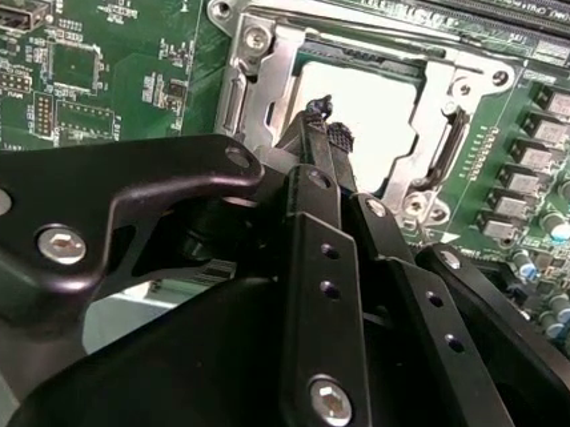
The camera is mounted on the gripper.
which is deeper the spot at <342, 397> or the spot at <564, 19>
the spot at <564, 19>

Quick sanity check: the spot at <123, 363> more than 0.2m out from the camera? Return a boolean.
false

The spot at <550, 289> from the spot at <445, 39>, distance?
0.122m

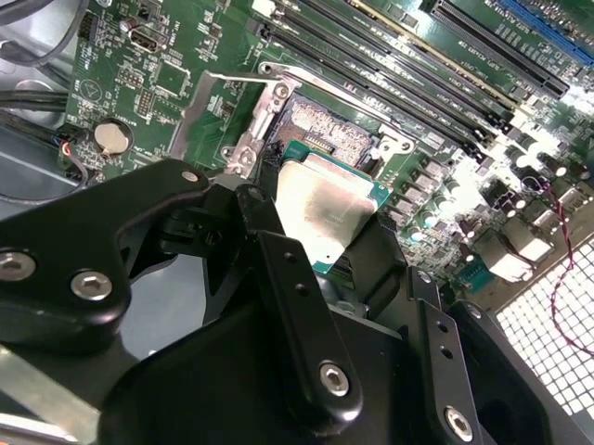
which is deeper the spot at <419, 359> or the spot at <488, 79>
the spot at <488, 79>

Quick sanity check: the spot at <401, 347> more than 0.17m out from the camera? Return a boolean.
false

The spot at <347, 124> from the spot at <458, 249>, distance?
0.131m

